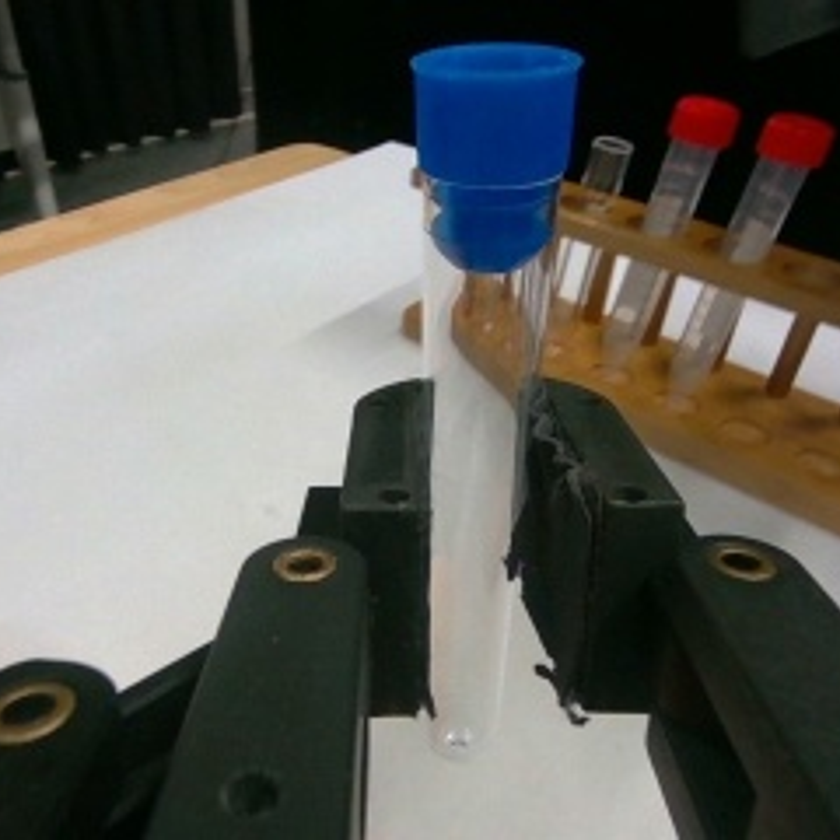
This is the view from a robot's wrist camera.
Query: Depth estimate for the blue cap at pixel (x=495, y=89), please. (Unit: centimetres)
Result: 6.0
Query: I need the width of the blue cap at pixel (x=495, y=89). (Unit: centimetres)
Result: 1.3
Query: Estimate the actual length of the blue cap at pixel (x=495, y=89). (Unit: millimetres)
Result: 19
